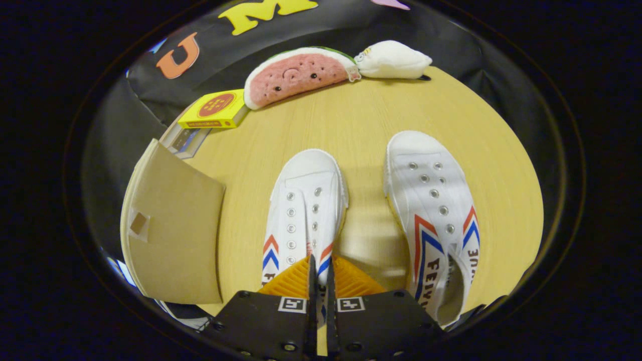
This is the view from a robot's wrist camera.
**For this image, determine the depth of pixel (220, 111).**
Around 0.347 m.

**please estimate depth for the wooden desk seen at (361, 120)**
Around 0.246 m.

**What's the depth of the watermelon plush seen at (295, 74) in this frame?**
Around 0.283 m.

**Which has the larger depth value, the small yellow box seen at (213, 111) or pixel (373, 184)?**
The small yellow box seen at (213, 111).

